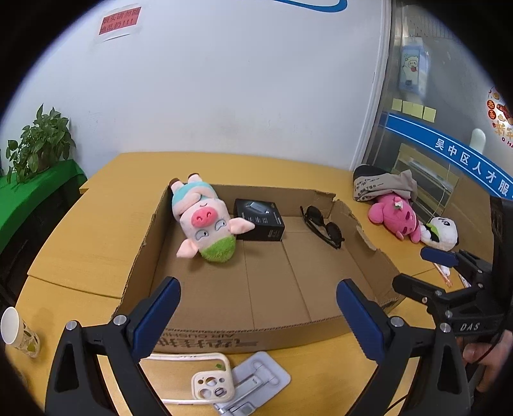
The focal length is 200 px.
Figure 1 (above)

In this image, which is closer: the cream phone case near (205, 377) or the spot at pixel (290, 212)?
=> the cream phone case near (205, 377)
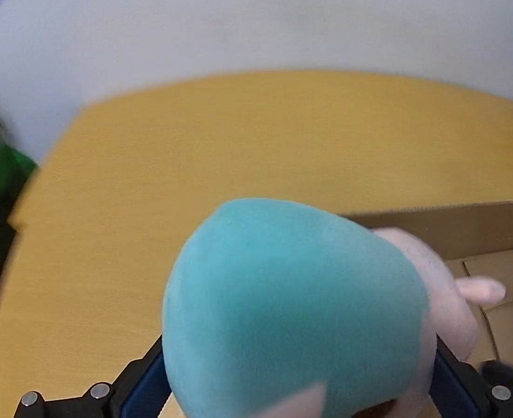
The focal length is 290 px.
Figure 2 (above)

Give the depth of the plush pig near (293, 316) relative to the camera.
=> 78 mm
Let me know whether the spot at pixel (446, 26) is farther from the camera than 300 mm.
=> yes
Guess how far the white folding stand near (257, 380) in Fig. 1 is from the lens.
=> 184 mm
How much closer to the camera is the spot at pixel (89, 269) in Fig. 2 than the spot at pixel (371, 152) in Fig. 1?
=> 705 mm
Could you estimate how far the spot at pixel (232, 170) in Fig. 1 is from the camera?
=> 752 mm
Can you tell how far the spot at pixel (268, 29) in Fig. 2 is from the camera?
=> 562 mm
